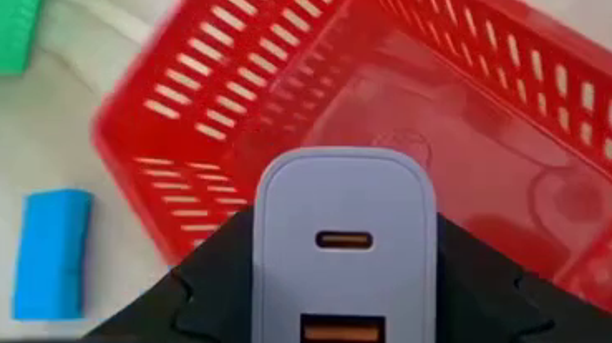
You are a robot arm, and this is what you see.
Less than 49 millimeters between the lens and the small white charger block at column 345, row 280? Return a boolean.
false

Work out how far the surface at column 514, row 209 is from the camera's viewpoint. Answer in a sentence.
The estimated depth of the surface at column 514, row 209 from the camera is 164 millimeters.

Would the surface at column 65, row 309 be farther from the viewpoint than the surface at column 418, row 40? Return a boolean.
true

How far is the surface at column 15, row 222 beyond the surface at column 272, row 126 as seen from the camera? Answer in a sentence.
The distance from the camera to the surface at column 15, row 222 exceeds that to the surface at column 272, row 126 by 88 millimeters.

